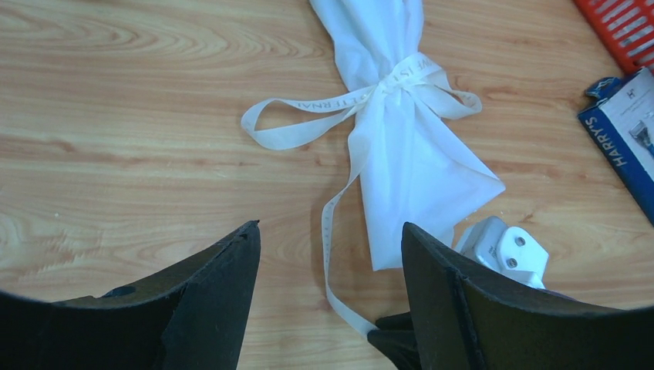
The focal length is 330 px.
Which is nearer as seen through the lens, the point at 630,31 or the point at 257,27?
the point at 257,27

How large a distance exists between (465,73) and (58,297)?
18.59 inches

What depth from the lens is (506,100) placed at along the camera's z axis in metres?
0.417

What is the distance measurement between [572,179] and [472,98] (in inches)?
6.97

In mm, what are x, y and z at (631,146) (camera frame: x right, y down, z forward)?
(373, -52, 411)

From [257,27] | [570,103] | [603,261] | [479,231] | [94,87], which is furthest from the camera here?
[570,103]

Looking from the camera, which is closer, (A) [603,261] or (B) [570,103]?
(A) [603,261]

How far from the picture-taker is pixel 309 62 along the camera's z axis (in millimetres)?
359

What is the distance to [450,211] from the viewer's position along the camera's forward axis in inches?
12.26

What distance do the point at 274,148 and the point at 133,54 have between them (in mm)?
160

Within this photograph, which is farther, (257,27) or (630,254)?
(630,254)

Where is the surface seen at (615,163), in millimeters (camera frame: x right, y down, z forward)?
(371, -33, 433)

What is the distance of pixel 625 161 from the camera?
0.421 metres

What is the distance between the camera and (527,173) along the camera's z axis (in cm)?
40.6

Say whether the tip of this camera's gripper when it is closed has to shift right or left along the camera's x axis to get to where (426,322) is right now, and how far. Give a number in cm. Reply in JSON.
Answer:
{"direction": "right", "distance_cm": 3.2}

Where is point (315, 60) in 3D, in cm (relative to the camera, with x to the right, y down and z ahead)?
(-1.9, -13.9, 36.1)

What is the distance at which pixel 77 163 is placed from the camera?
0.288m

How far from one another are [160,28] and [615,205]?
57.9 centimetres

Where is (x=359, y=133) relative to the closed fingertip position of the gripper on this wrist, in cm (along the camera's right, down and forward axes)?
(2.6, -6.9, 16.2)

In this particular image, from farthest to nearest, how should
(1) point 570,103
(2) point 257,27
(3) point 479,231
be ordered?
(1) point 570,103, (2) point 257,27, (3) point 479,231

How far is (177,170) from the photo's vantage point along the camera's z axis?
308mm

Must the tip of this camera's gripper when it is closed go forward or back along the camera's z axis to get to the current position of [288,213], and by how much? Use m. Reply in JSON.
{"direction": "forward", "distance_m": 0.177}

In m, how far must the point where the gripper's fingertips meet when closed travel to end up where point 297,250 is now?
0.181

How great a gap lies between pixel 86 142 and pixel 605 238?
58.7 cm

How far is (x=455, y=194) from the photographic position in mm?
315

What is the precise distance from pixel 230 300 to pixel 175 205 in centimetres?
22.8

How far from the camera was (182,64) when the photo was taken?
1.068 feet
